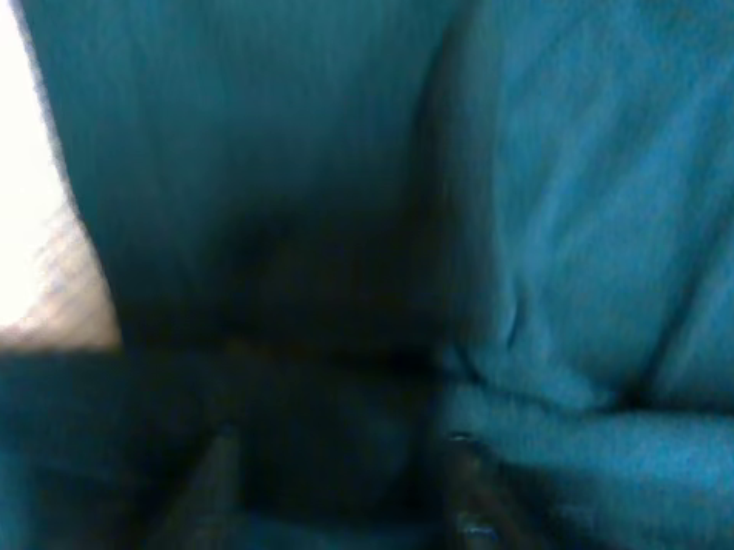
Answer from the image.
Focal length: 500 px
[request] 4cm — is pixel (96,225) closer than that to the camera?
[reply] No.
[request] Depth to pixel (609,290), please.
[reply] 10.4cm.
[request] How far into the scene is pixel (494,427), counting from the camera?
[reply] 10.0cm.
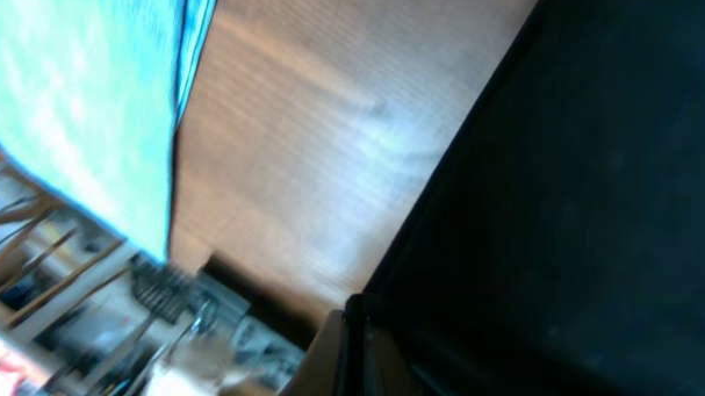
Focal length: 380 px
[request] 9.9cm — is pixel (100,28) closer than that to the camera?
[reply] No.
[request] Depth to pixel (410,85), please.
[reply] 16.5cm.
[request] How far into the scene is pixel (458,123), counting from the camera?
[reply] 16.6cm.
